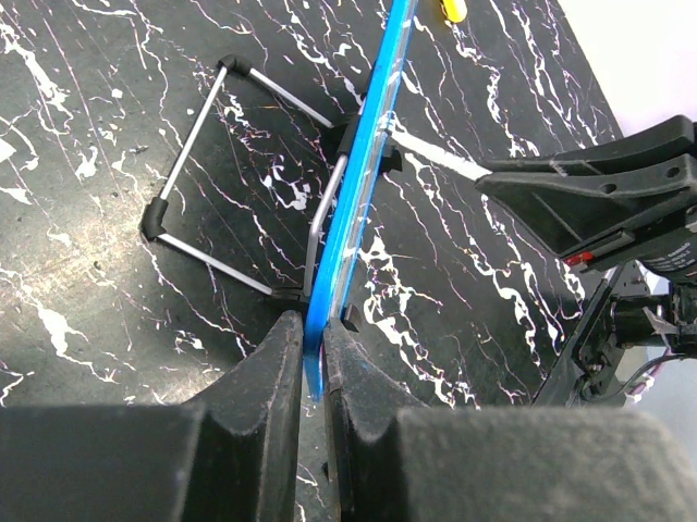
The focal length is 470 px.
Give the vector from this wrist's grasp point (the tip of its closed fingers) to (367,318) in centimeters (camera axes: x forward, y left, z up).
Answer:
(24.1, -2.7, -2.8)

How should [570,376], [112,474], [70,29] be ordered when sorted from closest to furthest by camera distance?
[112,474]
[70,29]
[570,376]

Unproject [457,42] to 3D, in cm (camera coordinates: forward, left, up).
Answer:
(51.2, -11.6, 23.3)

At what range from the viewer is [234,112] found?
1.134ft

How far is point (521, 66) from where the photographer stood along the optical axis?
1.892 feet

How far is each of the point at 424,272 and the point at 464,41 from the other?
268 mm

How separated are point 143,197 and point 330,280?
0.698ft

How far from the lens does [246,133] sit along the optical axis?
0.35m

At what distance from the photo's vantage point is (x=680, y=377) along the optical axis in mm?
701

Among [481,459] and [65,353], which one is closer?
[481,459]

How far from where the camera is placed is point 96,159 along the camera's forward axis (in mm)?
285

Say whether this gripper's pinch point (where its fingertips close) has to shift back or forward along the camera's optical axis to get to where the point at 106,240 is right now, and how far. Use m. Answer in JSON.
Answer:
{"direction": "forward", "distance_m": 0.133}

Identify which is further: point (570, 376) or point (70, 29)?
point (570, 376)

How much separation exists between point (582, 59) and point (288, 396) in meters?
0.73

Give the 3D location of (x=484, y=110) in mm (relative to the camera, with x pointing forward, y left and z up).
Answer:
(521, -146, 163)

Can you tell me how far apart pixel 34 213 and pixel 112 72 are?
107 mm

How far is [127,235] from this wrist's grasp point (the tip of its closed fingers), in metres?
0.19

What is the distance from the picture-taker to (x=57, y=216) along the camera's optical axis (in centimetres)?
26.8

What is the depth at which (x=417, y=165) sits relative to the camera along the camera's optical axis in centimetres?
45.0

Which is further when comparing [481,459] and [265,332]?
[265,332]

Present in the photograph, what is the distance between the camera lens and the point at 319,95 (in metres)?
0.39

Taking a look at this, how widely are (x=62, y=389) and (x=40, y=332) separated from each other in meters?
0.04

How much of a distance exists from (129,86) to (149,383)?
0.637 feet

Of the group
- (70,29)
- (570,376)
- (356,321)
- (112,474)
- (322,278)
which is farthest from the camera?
(570,376)

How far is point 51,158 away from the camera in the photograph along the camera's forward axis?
0.27m

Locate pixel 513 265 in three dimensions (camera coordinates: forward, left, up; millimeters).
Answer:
(514, -175, -5)

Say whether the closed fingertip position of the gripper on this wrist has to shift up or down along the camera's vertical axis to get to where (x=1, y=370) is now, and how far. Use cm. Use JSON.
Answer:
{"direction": "down", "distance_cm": 4.0}
